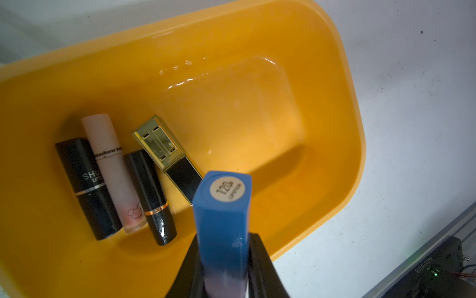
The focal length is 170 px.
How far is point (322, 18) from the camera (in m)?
0.120
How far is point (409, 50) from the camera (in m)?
0.249
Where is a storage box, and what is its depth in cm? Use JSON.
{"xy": [335, 116], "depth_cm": 15.4}
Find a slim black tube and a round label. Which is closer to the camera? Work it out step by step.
Slim black tube: at (150, 193), depth ≈ 13.9 cm
Round label: at (226, 191), depth ≈ 6.0 cm
Comparison: 6.0 < 13.9
Closer: round label
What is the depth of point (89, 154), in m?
0.128
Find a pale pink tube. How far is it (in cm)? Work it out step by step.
Pixel: (110, 165)
Edge pixels: (94, 115), (137, 230)
Size in the image = √((137 - 94)² + (230 - 115)²) = 123 px
True size ≈ 9.2 cm
Depth = focal length · true size / size in the image = 170 · 9.2 / 123 = 12.7 cm
